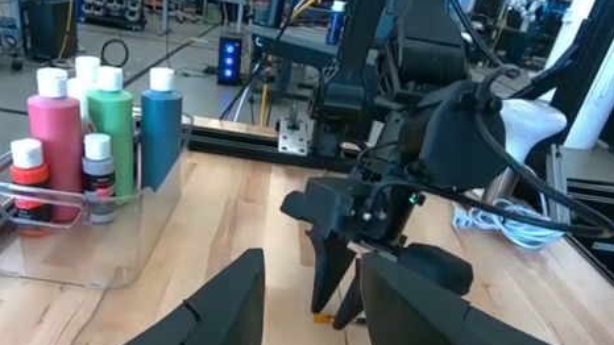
depth from camera for the surface at 589,192
Reply in plain English.
0.808 metres, roughly.

depth of the surface at 193,188
Reply in plain English.
It's about 0.599 metres away.

Under 0.2 metres from the camera, the surface at 413,59?
no

Camera distance of the surface at 42,100? Reply in plain English.
Maybe 0.414 metres.

